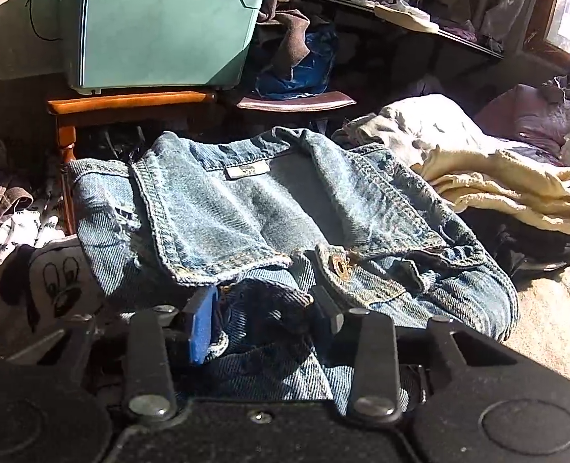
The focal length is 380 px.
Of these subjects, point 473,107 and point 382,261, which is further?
point 473,107

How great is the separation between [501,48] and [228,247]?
5.939 feet

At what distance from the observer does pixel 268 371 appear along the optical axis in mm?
129

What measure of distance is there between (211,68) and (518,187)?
28.38 inches

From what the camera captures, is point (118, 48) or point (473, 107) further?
point (473, 107)

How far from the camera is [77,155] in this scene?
2.432 ft

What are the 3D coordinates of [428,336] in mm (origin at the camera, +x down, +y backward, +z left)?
(27, -90, -37)

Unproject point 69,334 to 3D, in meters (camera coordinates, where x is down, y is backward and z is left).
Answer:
(0.026, -0.080, 0.052)

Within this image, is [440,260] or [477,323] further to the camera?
[440,260]

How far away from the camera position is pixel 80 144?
0.737 metres

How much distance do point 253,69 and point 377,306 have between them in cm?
87.0

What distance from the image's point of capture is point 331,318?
108 millimetres

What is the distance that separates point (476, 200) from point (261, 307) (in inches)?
9.39

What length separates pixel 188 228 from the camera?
0.184 m

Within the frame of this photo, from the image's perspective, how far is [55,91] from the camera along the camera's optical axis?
66.4 centimetres

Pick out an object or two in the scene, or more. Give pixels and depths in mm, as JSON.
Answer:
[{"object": "wooden chair", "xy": [127, 102], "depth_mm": 704}, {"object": "folded blue denim jacket", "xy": [260, 209], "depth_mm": 221}, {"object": "green plastic bin", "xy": [158, 26], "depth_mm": 665}, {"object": "folded yellow garment", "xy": [515, 189], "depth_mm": 314}]

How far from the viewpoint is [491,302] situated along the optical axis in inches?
7.11

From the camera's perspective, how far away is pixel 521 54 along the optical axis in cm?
137.0
